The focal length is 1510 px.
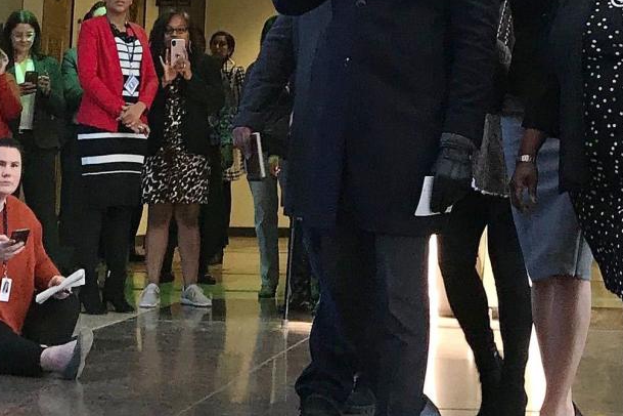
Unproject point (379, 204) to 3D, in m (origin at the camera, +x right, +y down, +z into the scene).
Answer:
(0.16, -0.01, 3.50)

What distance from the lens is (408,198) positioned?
3.50 meters

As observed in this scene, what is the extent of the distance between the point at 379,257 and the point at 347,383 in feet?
3.77

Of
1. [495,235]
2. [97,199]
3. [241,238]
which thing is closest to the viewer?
[495,235]

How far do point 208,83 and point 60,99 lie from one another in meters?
0.89

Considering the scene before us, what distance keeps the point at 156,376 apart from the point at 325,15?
6.01 ft

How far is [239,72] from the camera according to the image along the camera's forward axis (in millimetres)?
9605

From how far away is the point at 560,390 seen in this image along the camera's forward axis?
3.82 meters

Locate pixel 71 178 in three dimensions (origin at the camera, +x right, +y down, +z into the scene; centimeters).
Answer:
(-138, -17, 862)

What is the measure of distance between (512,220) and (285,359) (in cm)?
224

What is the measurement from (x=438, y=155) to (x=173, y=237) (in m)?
8.07

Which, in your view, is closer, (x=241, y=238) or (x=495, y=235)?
(x=495, y=235)

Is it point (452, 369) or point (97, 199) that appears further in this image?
point (97, 199)

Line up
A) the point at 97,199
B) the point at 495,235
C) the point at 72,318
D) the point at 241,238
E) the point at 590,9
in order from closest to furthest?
the point at 590,9, the point at 495,235, the point at 72,318, the point at 97,199, the point at 241,238

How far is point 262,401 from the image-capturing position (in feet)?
16.9

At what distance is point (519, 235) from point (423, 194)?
0.51 metres

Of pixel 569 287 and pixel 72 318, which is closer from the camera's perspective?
pixel 569 287

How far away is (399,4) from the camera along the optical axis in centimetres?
353

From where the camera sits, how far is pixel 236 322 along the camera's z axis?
7.68 meters

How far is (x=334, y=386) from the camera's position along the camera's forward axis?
4.61 m

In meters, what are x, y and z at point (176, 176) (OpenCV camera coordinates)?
(-0.75, -0.17, 8.34)

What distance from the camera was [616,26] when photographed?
3.33 meters

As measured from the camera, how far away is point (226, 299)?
890cm
